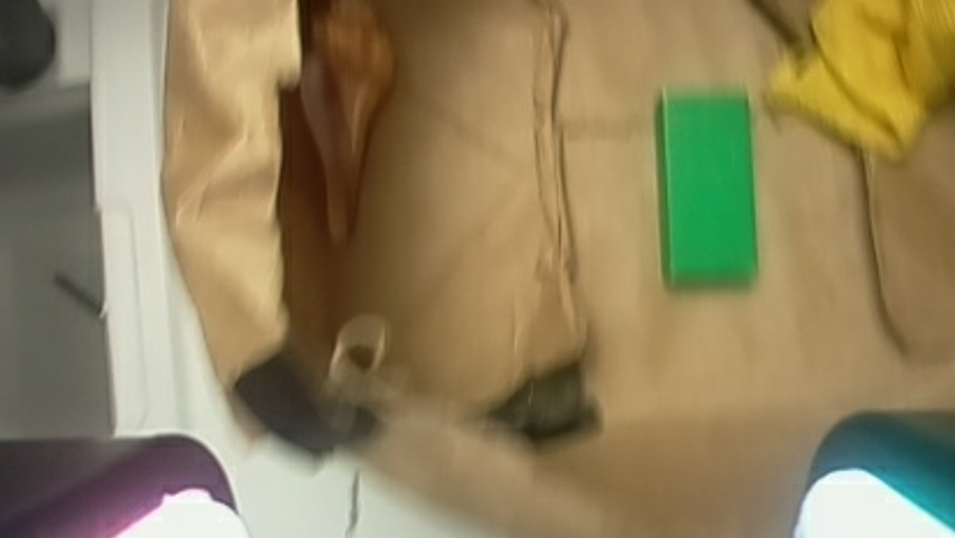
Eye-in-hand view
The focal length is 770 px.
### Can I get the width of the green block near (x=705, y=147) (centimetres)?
2.9 cm

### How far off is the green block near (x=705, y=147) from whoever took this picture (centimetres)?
24.6 cm

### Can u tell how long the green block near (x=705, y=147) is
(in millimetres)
63 mm

